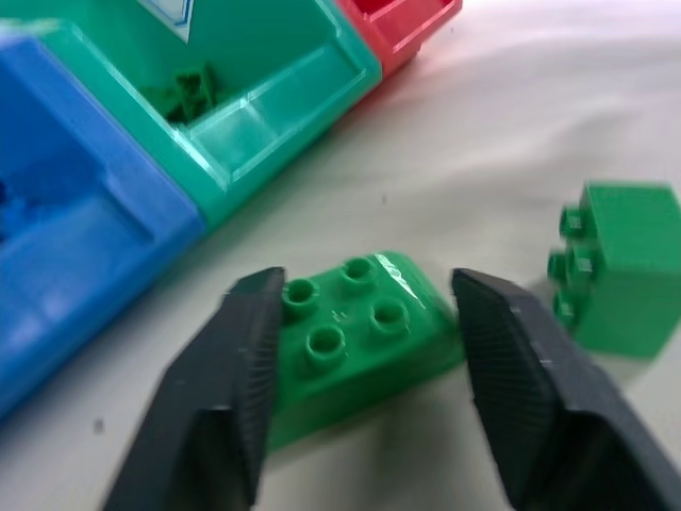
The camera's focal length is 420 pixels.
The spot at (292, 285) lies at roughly 105 mm from the camera.
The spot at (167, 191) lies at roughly 116 mm from the camera.
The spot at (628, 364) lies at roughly 101 mm from the camera.
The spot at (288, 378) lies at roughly 92 mm from the camera.
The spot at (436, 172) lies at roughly 173 mm from the camera.
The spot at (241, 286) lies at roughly 92 mm from the camera.
